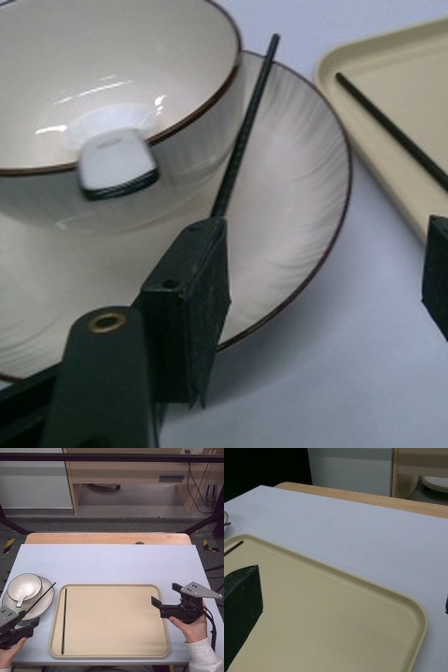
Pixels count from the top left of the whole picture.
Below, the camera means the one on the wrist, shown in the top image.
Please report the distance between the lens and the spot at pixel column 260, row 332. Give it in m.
0.155 m or so.

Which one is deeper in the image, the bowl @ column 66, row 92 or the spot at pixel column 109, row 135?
That's the bowl @ column 66, row 92.

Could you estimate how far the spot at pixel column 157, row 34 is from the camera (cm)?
Depth: 18.6 cm.

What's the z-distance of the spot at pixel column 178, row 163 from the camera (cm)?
Looks like 13.3 cm.

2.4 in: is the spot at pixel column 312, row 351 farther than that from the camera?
Yes

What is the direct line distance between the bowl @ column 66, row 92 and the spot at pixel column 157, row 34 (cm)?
Around 4.8 cm.

